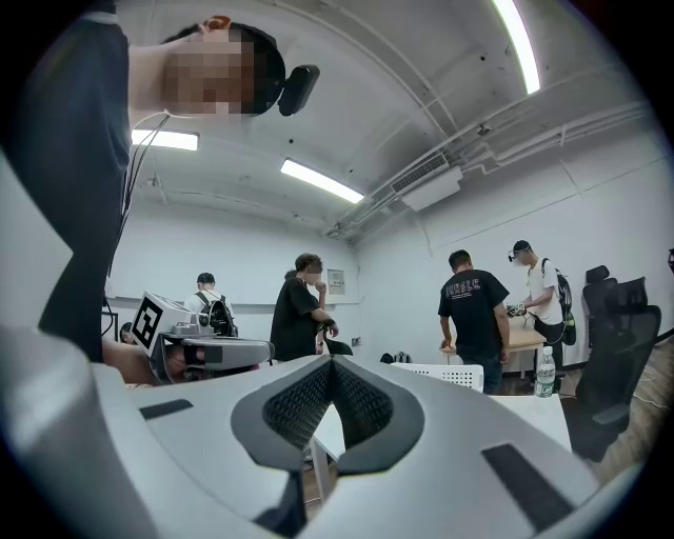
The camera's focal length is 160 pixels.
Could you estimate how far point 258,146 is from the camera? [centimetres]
About 175.4 centimetres
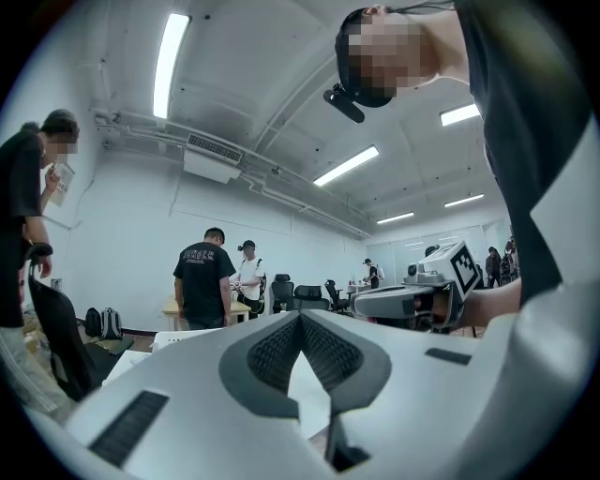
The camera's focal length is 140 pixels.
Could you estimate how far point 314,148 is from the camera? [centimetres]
About 277.2 centimetres
